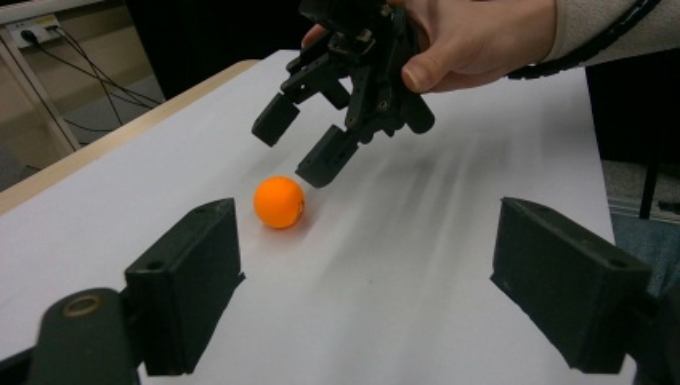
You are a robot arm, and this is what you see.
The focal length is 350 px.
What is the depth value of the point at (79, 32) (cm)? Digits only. 138.7
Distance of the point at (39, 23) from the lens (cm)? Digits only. 128.9
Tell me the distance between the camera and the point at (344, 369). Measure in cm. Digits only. 19.1
